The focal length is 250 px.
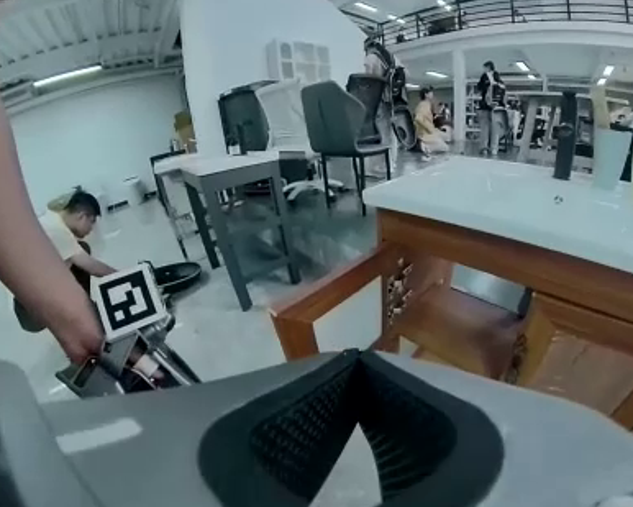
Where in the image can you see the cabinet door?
(602, 374)

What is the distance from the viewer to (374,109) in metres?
1.950

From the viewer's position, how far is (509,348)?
0.441m

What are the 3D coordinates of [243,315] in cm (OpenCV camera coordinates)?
(-40.1, 34.1, 134.9)

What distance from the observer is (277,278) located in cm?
161.7

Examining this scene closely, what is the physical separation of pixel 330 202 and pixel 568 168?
163.1cm

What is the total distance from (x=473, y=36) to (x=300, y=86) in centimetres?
563.1

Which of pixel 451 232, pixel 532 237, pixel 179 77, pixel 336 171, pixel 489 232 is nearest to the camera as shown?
pixel 532 237

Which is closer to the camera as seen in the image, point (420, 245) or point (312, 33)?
point (420, 245)

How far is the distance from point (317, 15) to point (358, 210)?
12.937 ft

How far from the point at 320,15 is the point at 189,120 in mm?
2832

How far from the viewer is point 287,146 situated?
1757 millimetres

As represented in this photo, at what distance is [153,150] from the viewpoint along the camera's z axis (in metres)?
4.679

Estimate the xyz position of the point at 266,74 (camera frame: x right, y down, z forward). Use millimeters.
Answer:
(-803, -2556, 3095)

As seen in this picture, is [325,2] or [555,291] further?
[325,2]

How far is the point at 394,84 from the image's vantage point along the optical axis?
207.7 cm

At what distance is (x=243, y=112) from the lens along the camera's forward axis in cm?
207.8

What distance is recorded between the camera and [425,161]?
316.3 cm
